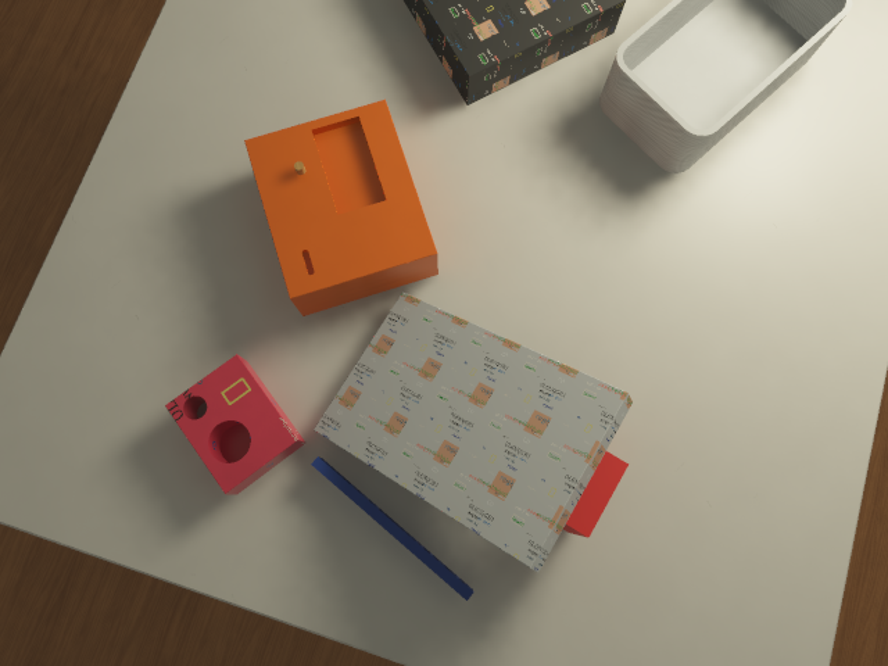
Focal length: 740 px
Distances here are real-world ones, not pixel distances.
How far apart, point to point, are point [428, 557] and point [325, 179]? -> 31.9 cm
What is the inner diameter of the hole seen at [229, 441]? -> 3.4 cm
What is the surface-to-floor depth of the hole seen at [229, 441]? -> 3.1 cm
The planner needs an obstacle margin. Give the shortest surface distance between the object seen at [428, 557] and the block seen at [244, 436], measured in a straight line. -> 1.9 cm
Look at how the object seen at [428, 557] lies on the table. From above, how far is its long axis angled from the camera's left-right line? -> 40 degrees
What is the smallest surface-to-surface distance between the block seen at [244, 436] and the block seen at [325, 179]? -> 6.2 cm
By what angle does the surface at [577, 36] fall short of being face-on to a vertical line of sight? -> 90 degrees
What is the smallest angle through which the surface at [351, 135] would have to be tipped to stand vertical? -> 90 degrees
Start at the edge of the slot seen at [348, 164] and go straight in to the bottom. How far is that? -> 1.0 cm
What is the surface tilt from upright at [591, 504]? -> 90 degrees
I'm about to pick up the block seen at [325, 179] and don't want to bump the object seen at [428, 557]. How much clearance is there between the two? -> 12.5 cm
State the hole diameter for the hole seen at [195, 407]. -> 1.9 cm
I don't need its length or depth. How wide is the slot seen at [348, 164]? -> 4.2 cm
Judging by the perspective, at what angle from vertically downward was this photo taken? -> 13 degrees
